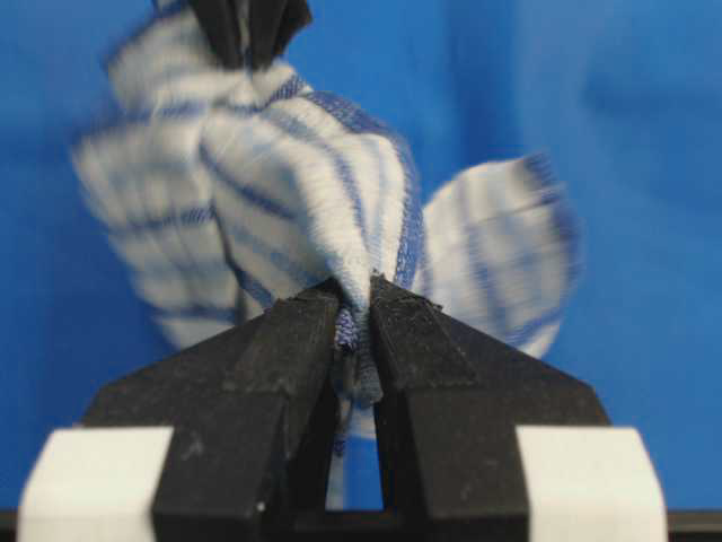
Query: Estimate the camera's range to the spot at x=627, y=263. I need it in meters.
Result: Approx. 0.297 m
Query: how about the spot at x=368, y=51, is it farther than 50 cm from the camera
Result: No
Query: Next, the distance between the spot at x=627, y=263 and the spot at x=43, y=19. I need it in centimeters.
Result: Approx. 27.6 cm
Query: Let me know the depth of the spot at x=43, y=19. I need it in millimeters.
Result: Approx. 319 mm
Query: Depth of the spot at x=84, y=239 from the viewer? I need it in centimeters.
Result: Approx. 28.8 cm
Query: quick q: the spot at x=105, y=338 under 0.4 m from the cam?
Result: Yes
